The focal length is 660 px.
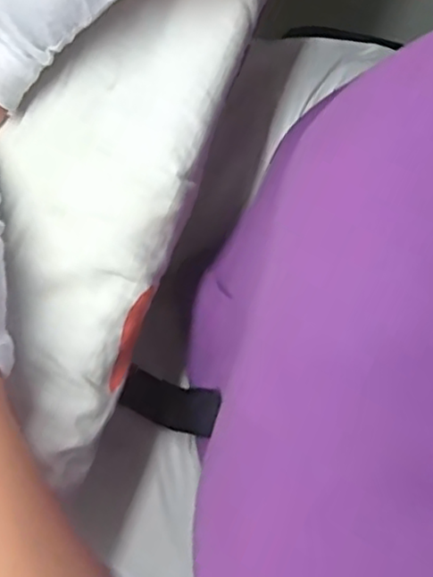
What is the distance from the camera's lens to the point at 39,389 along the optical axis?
0.927 feet

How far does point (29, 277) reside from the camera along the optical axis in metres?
0.280

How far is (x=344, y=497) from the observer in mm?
201

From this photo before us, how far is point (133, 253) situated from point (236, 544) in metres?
0.114

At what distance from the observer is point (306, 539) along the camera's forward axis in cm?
20.9

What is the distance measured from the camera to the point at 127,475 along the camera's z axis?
42.8 cm

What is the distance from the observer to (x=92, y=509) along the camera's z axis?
41.7 centimetres

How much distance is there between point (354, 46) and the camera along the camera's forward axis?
18.14 inches

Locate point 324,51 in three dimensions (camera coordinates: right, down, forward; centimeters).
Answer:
(7.7, -16.7, 44.5)

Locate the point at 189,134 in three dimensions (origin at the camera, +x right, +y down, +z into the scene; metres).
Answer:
(-0.012, -0.069, 0.286)

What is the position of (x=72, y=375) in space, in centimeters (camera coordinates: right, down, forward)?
(-6.0, 3.3, 28.1)

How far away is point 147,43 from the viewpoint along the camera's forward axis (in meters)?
0.283

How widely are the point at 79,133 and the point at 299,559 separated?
7.00 inches

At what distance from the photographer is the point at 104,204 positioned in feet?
0.924
